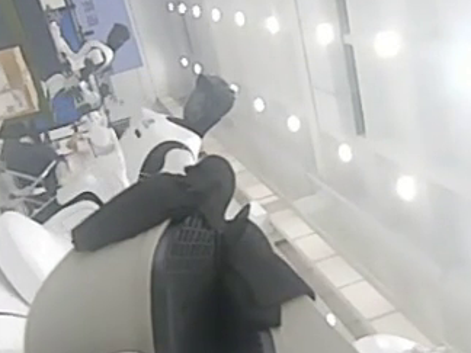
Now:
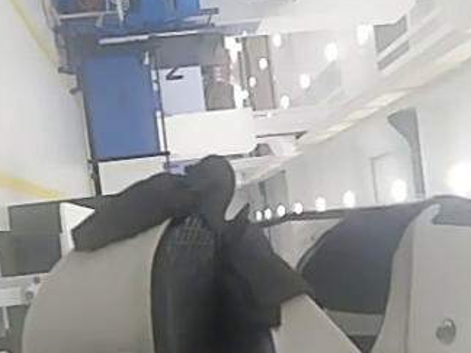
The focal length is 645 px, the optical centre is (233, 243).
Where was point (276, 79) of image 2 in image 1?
out of view
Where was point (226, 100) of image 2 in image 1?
out of view
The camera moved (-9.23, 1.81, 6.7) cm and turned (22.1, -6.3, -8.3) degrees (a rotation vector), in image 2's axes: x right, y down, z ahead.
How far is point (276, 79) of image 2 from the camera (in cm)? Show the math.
Same point in image 1: out of view, so can't triangulate
Depth by eye ≈ 967.5 cm
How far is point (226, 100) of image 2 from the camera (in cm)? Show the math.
Same point in image 1: out of view, so can't triangulate
Depth by eye ≈ 944.3 cm
